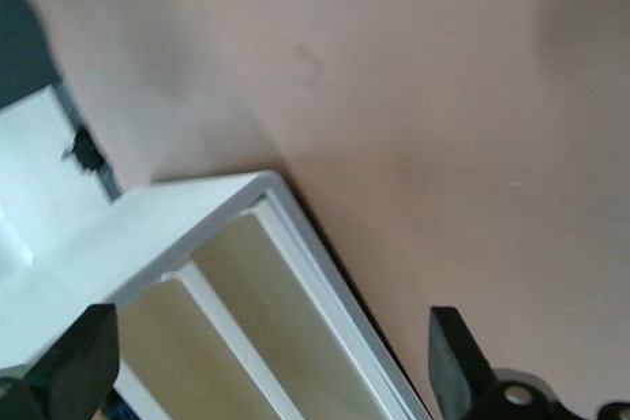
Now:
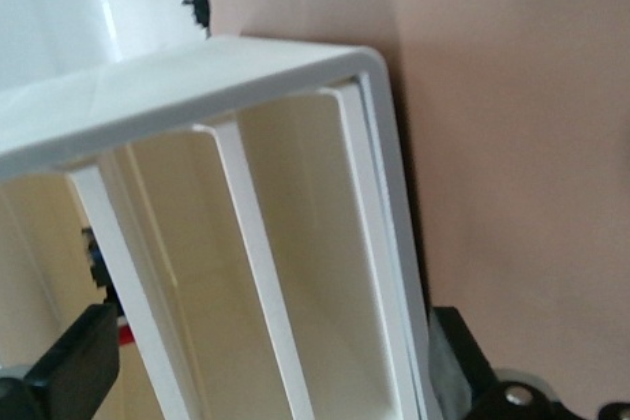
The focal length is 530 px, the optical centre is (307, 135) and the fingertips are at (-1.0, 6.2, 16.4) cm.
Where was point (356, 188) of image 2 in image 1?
[296, 274]
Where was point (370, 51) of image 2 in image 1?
[267, 172]
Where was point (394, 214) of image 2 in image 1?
[332, 283]
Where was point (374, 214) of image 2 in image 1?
[317, 288]
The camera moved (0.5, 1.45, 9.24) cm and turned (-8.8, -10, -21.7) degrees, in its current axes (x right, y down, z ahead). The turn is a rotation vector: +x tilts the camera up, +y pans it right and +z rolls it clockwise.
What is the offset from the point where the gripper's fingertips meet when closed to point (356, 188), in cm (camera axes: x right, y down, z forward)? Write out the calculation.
Same point in image 1: (296, 274)
Lens distortion: small
Without the rotation = (296, 274) rotated by (8.8, 10, 21.7) degrees = (351, 195)
Shift in y = 195 − 188 = 7 px, too small to triangulate
Depth ≈ 30.1 cm
Right of the camera = (x − centre x) × depth ÷ focal length = (356 − 307) × 30.1 ÷ 530 = 2.8 cm
Down from the camera = (y − centre y) × depth ÷ focal length = (188 − 135) × 30.1 ÷ 530 = 3.0 cm
Offset = (right, down, depth) − fingertips = (2.8, 3.0, 30.1) − (-1.0, 6.2, 16.4) = (3.8, -3.2, 13.7) cm
Is that point where the fingertips would close? no
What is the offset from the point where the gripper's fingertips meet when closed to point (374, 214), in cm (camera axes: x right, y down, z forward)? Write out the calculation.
Same point in image 1: (317, 288)
Lens distortion: small
Without the rotation = (317, 288) rotated by (8.8, 10, 21.7) degrees = (365, 216)
Shift in x = 365 − 374 = -9 px, too small to triangulate
Depth ≈ 29.9 cm
Right of the camera = (x − centre x) × depth ÷ focal length = (374 − 307) × 29.9 ÷ 530 = 3.8 cm
Down from the camera = (y − centre y) × depth ÷ focal length = (214 − 135) × 29.9 ÷ 530 = 4.5 cm
Offset = (right, down, depth) − fingertips = (3.8, 4.5, 29.9) − (-1.0, 6.2, 16.4) = (4.8, -1.7, 13.5) cm
Is that point where the fingertips would close? no
